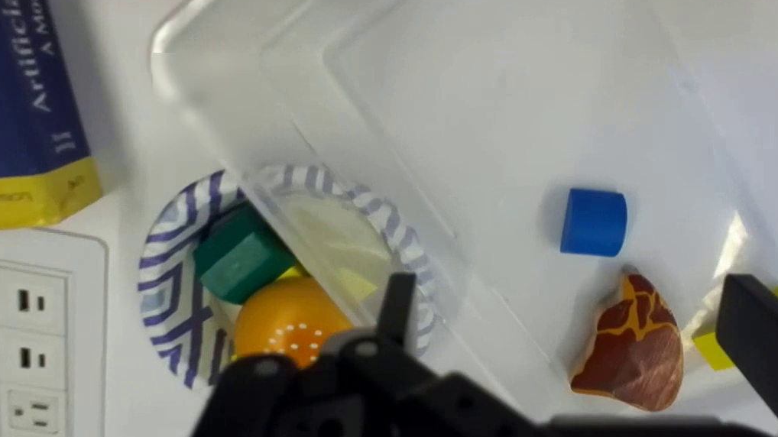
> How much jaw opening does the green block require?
about 43 millimetres
